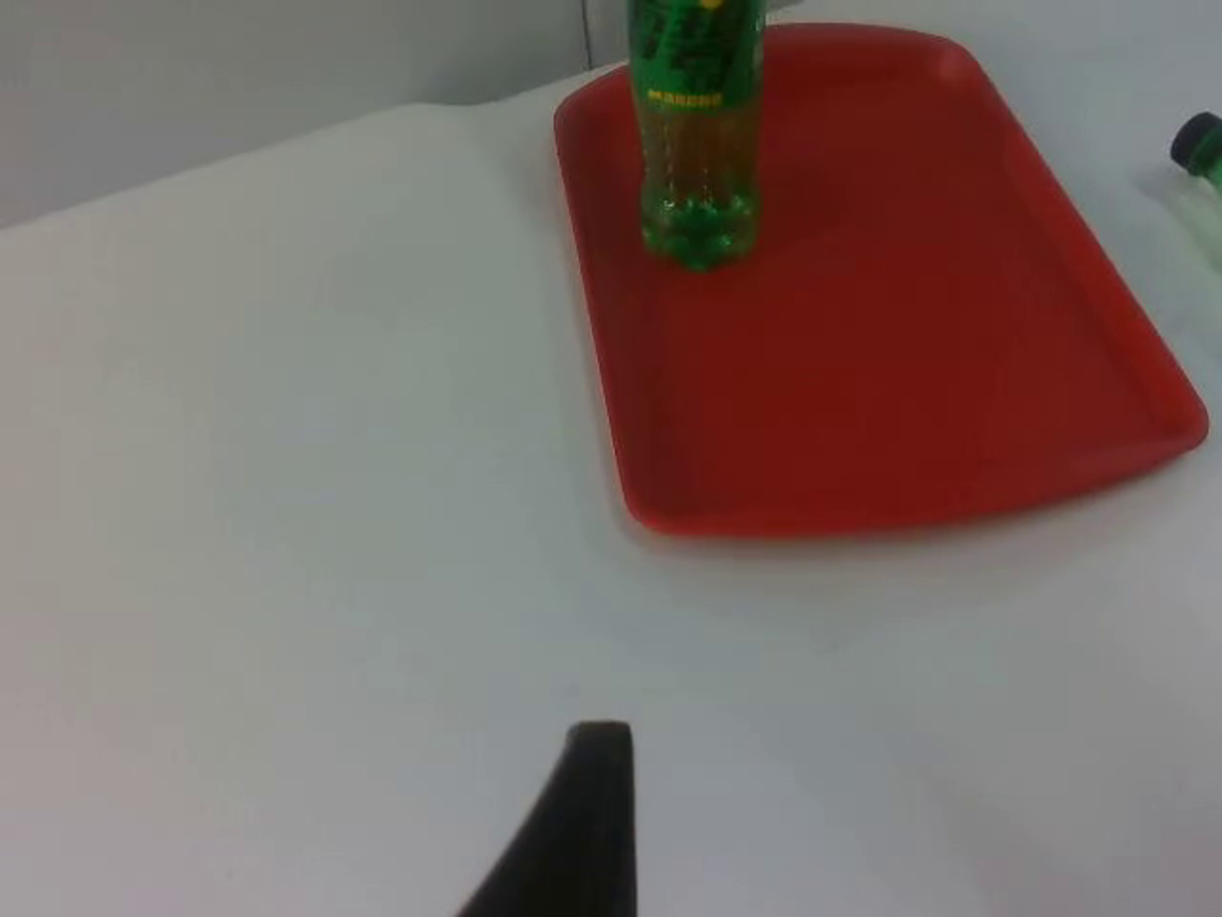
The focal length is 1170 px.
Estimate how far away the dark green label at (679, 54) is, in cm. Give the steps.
Actual size ≈ 5.8 cm
Opposite edges: (632, 54), (760, 54)
Size in the image = 760 - 632 = 128 px
Depth = focal length · actual size / size in the image = 1170 · 5.8 / 128 = 53.0 cm
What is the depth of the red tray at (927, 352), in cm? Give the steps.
Actual size ≈ 25.7 cm
Opposite edges: (593, 326), (1088, 232)
Size in the image = √((1088 - 593)² + (326 - 232)²) = 504 px
Depth = focal length · actual size / size in the image = 1170 · 25.7 / 504 = 59.7 cm
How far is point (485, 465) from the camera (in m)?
0.540
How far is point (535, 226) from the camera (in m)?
0.656
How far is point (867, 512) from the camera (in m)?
0.487
